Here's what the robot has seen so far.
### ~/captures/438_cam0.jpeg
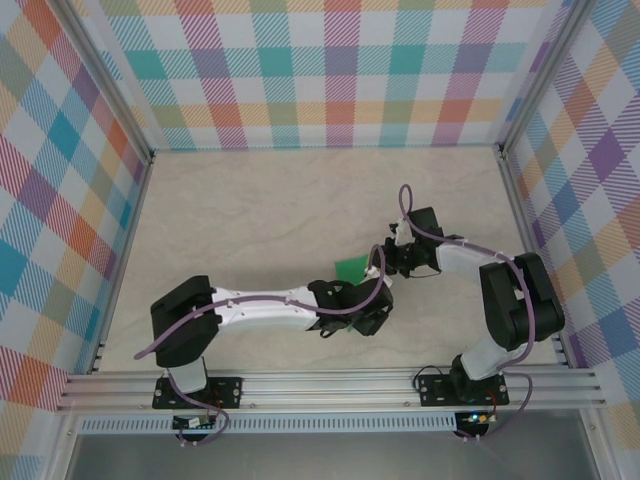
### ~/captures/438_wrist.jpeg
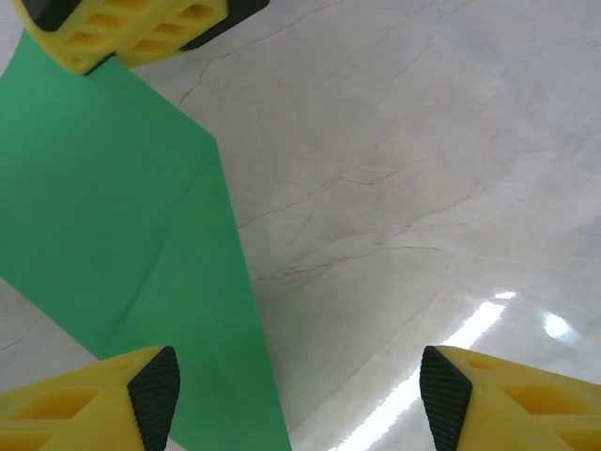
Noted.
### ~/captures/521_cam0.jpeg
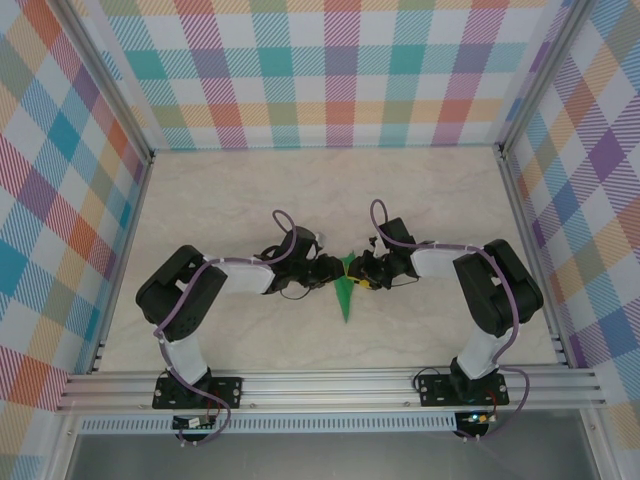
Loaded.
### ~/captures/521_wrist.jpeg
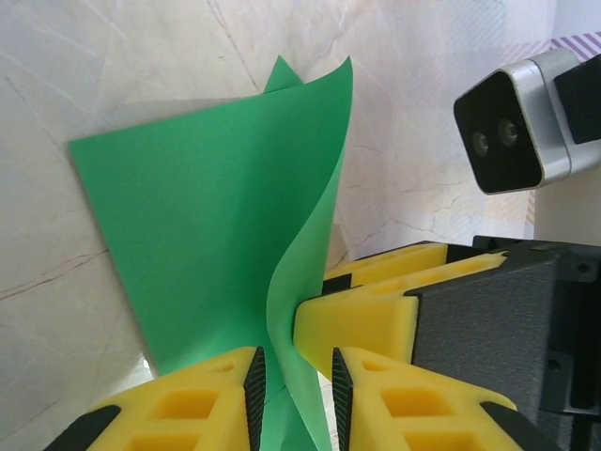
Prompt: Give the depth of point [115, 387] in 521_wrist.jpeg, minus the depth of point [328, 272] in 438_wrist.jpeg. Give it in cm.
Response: -7.7 centimeters

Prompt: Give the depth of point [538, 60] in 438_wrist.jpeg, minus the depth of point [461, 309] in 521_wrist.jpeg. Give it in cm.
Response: 8.9 centimeters

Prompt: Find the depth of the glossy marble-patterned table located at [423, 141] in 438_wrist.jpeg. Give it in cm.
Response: About 17.4 centimeters

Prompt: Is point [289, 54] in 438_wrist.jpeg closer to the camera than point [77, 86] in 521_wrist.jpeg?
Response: No

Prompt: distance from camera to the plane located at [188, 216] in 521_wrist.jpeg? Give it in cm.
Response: About 9.6 centimeters

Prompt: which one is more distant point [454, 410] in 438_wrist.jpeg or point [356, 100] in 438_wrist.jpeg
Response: Point [356, 100] in 438_wrist.jpeg

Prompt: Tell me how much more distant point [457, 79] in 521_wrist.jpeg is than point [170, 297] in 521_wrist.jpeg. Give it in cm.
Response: About 13.6 centimeters

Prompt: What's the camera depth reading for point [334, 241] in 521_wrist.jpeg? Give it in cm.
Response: About 15.3 centimeters

